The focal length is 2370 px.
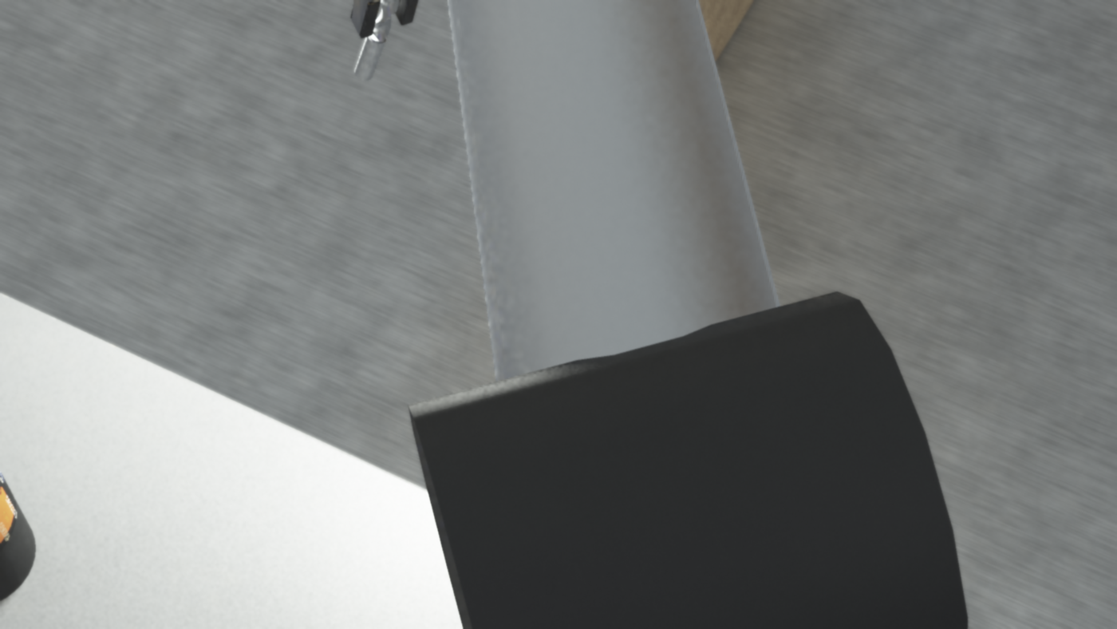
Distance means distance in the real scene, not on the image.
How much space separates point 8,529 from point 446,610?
22.0 cm

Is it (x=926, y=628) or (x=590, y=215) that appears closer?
(x=926, y=628)

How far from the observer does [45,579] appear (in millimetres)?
1209

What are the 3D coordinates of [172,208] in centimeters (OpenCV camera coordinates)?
(-39.8, -10.9, 245.0)

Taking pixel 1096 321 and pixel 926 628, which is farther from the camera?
pixel 1096 321

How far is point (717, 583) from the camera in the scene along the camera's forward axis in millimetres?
433

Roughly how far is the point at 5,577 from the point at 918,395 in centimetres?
125.8

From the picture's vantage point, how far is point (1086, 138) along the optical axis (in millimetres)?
2431

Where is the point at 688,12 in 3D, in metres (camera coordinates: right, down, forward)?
(0.032, -0.074, 0.579)

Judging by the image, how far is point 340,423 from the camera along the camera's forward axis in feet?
7.557

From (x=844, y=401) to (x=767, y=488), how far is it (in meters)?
0.023

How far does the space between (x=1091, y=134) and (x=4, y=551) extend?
1531 mm

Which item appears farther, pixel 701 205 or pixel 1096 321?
pixel 1096 321

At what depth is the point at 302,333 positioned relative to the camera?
2361 millimetres

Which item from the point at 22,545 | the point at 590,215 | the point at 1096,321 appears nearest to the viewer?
the point at 590,215

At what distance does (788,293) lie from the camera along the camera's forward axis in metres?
2.353

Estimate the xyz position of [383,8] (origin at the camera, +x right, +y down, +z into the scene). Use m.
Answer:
(-0.077, -0.135, 1.047)

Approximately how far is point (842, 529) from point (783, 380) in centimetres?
3.1

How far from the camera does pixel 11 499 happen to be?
1.178 m

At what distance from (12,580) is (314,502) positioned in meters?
0.157

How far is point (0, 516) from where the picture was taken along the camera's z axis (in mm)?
1161

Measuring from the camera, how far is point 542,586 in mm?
431

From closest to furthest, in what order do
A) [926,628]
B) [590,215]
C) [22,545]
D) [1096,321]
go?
[926,628] → [590,215] → [22,545] → [1096,321]
